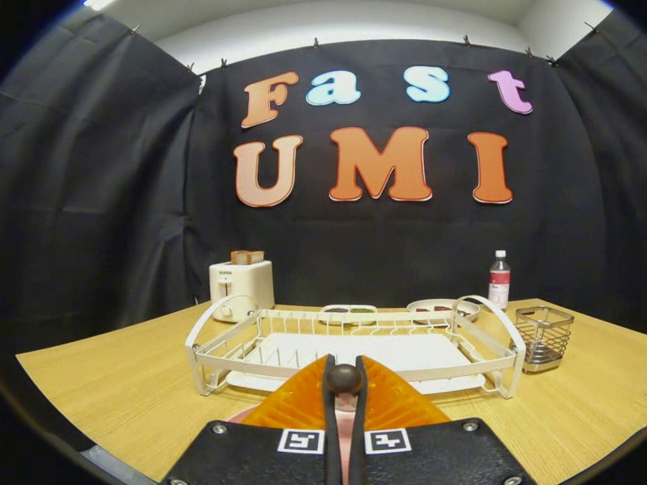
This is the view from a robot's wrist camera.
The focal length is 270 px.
- the rack seen at (353, 343) distance from the spot at pixel (354, 85): 1.035 metres
- the spot at pixel (388, 326) → the spot at pixel (509, 138) length: 0.874 metres
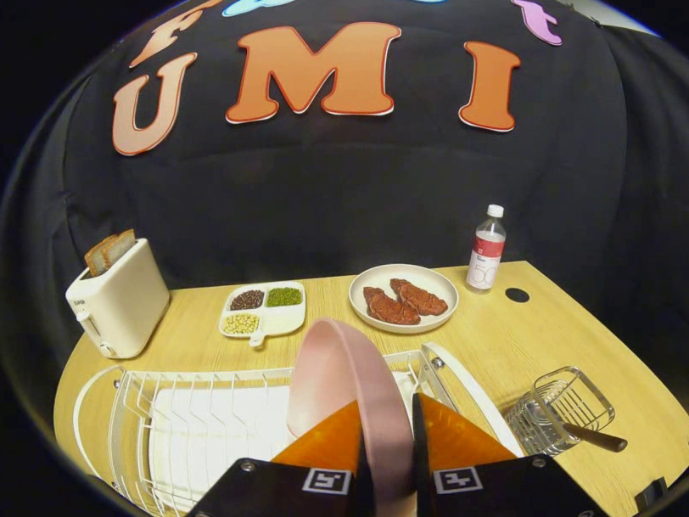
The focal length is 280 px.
- the bottle seen at (486, 260) distance from the spot at pixel (583, 113): 0.611 metres
- the spot at pixel (440, 148) → the spot at pixel (355, 103) length: 0.217 metres
